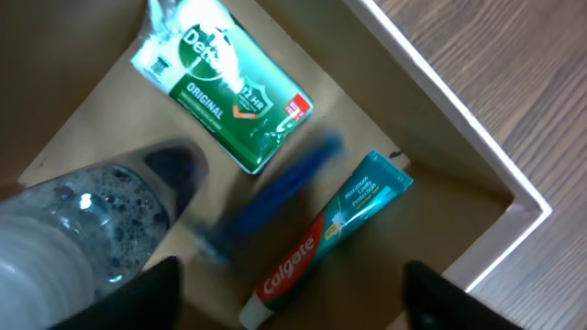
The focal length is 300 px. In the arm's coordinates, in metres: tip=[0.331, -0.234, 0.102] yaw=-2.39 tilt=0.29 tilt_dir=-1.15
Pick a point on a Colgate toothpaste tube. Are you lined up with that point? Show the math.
Colgate toothpaste tube: at (331, 240)
Spot straight below the gripper: (277, 186)
Error right in the picture ≈ 0.034 m
Error up in the picture ≈ -0.033 m
Picture right, in the arm's axes = (cos(yaw), sin(yaw)) = (cos(-2.39), sin(-2.39)) = (-0.731, -0.683)
Picture up, in the arm's axes = (-sin(yaw), cos(yaw)) = (0.683, -0.731)
Move = error right × picture right + error up × picture up = 0.034 × (-0.731, -0.683) + (-0.033) × (0.683, -0.731) = (-0.047, 0.001) m
New position = tip + move = (0.331, -0.234) + (-0.047, 0.001) = (0.284, -0.233) m
Length of the move = √((-0.047)² + 0.001²) = 0.047 m
Lined up (within 0.02 m)? 0.047 ≥ 0.02, so no
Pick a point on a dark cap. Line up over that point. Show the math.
Dark cap: at (174, 169)
Spot straight below the gripper: (277, 186)
Error right in the picture ≈ -0.052 m
Error up in the picture ≈ 0.022 m
Picture right, in the arm's axes = (cos(yaw), sin(yaw)) = (cos(-2.39), sin(-2.39)) = (-0.731, -0.683)
Picture up, in the arm's axes = (-sin(yaw), cos(yaw)) = (0.683, -0.731)
Move = error right × picture right + error up × picture up = -0.052 × (-0.731, -0.683) + 0.022 × (0.683, -0.731) = (0.053, 0.019) m
New position = tip + move = (0.331, -0.234) + (0.053, 0.019) = (0.384, -0.215) m
Length of the move = √(0.053² + 0.019²) = 0.056 m
Lined up to begin with (within 0.02 m)? 0.056 ≥ 0.02, so no
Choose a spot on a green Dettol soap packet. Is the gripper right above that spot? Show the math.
Green Dettol soap packet: at (225, 87)
Spot straight below the gripper: (277, 186)
Error right in the picture ≈ -0.030 m
Error up in the picture ≈ 0.062 m
Picture right, in the arm's axes = (cos(yaw), sin(yaw)) = (cos(-2.39), sin(-2.39)) = (-0.731, -0.683)
Picture up, in the arm's axes = (-sin(yaw), cos(yaw)) = (0.683, -0.731)
Move = error right × picture right + error up × picture up = -0.030 × (-0.731, -0.683) + 0.062 × (0.683, -0.731) = (0.064, -0.025) m
New position = tip + move = (0.331, -0.234) + (0.064, -0.025) = (0.395, -0.259) m
Length of the move = √(0.064² + (-0.025)²) = 0.069 m
Lined up (within 0.02 m)? 0.069 ≥ 0.02, so no
